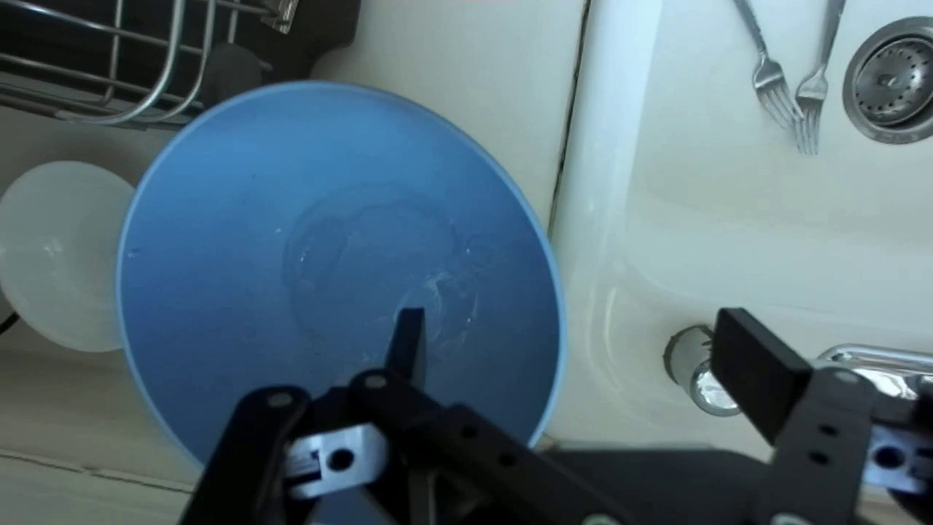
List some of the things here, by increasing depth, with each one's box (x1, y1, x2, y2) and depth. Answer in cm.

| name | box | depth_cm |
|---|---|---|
| metal dish rack | [0, 0, 300, 128] | 34.5 |
| chrome faucet | [664, 325, 933, 417] | 35.7 |
| white bowl | [0, 161, 134, 352] | 39.4 |
| metal fork | [795, 0, 846, 155] | 50.7 |
| metal fork | [734, 0, 803, 129] | 50.7 |
| metal sink strainer | [843, 18, 933, 144] | 51.3 |
| white sink | [549, 0, 933, 456] | 52.6 |

